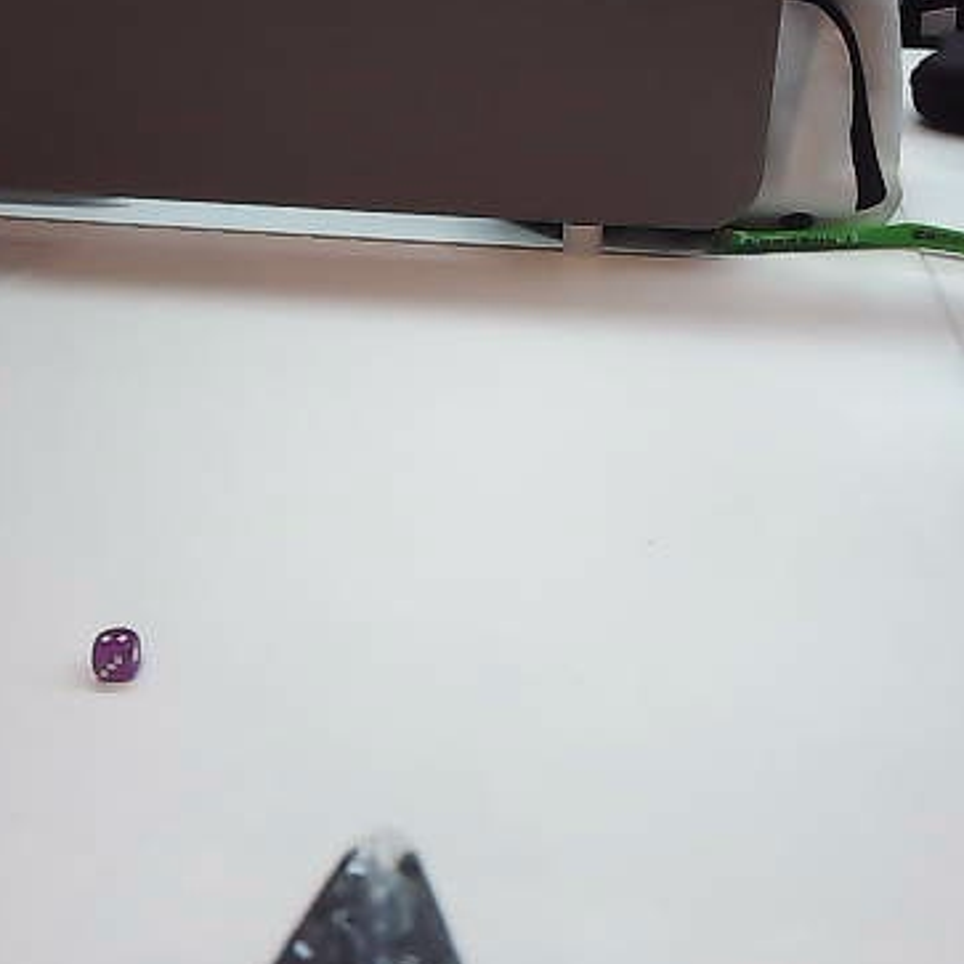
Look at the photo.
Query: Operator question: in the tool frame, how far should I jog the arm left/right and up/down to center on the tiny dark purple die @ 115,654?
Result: To center the tiny dark purple die @ 115,654 on the tool axis, the gripper moves 4.3 in left and 7.0 in down.
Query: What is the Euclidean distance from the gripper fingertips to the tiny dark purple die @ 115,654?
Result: Around 11.5 in to the tiny dark purple die @ 115,654.
